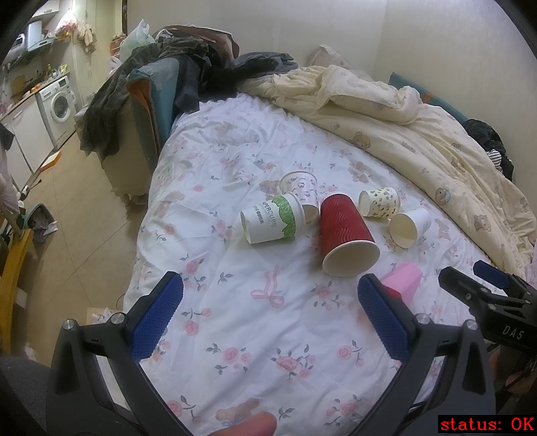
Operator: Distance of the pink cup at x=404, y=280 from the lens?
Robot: 24 cm from the camera.
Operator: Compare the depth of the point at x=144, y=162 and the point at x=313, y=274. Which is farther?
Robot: The point at x=144, y=162 is further.
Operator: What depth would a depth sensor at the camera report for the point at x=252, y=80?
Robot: The point at x=252, y=80 sits about 77 cm away.
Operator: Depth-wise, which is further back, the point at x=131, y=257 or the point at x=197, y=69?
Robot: The more distant is the point at x=131, y=257.
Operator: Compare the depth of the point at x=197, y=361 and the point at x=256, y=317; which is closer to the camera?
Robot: The point at x=197, y=361 is the nearer one.
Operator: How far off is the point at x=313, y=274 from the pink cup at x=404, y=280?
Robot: About 14 cm, straight-line.
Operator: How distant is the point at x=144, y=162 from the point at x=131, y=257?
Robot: It comes to 43 cm.
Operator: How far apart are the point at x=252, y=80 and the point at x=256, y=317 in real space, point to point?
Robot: I get 90 cm.
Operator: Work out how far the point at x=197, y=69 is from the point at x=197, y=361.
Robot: The distance is about 91 cm.
